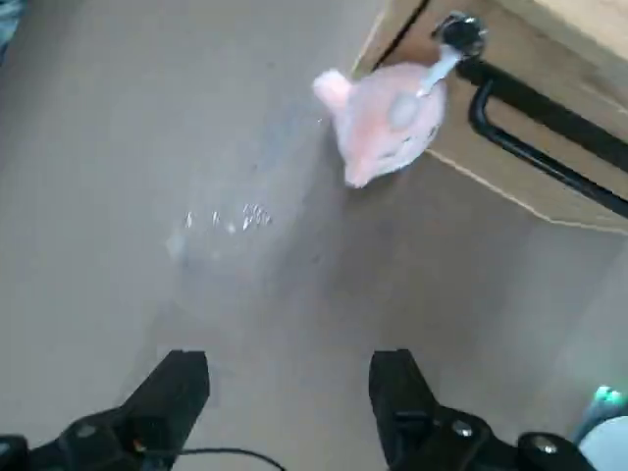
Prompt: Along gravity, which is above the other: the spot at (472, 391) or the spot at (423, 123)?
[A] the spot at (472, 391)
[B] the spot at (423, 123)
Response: B

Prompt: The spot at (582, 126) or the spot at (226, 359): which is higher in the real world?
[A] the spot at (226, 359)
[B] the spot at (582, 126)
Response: B

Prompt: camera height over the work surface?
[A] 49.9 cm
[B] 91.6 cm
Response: A

